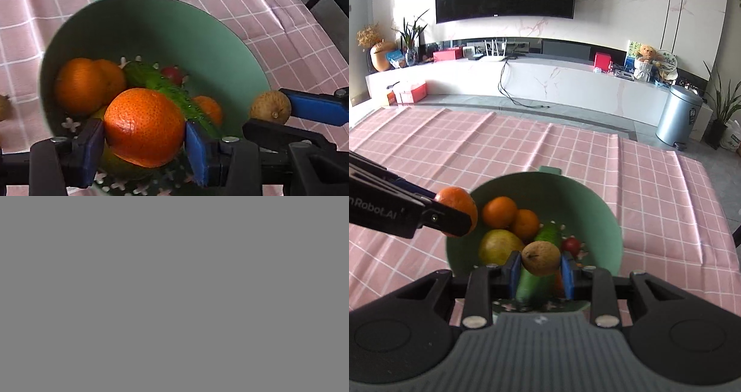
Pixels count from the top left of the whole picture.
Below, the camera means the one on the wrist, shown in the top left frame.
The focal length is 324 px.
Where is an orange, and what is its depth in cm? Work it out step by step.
Position in the image: (143, 127)
Edge pixels: (130, 163), (158, 92)
Size in the image = √((158 - 130)² + (163 - 92)²) = 76 px
Real size ≈ 3.5 cm
Depth = focal length · real size / size in the image = 324 · 3.5 / 76 = 14.9 cm
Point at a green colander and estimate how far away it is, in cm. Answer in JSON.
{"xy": [237, 59], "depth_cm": 30.0}
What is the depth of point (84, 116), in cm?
24.4
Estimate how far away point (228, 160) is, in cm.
9.9
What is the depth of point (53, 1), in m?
0.360
